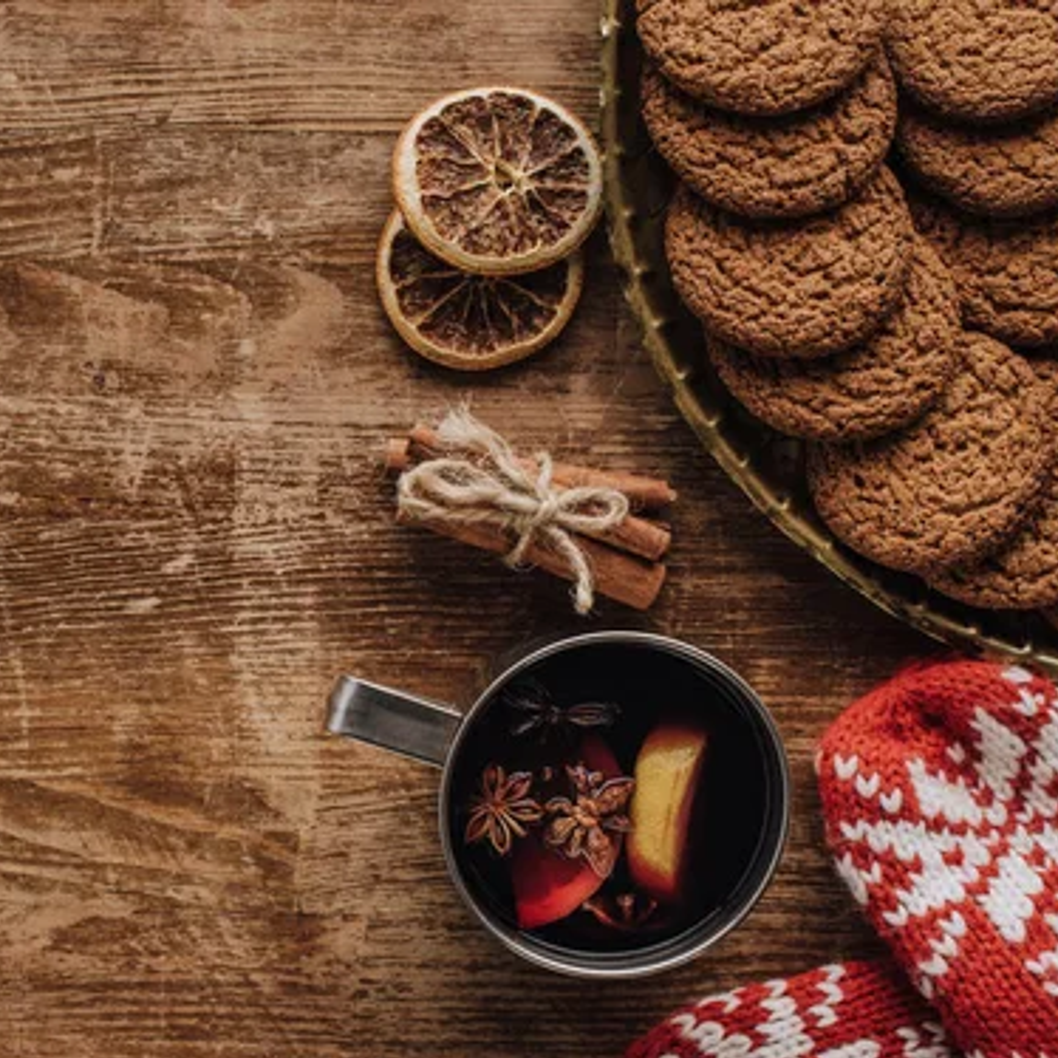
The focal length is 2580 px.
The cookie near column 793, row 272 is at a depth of 25.8in.
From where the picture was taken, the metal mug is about 25.9in away.
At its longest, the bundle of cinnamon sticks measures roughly 3.1in.
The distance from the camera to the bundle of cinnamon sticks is 27.6in.
